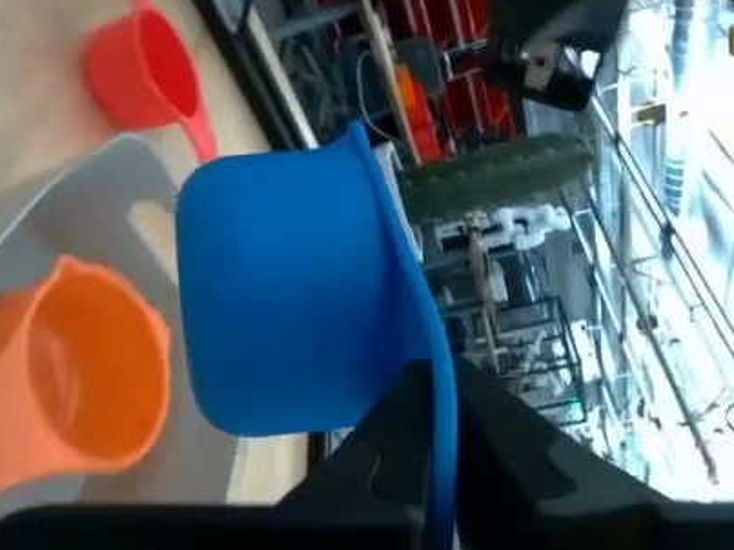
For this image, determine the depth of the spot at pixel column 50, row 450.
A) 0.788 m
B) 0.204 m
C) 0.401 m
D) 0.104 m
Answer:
B
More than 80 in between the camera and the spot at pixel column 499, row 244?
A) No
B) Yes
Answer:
B
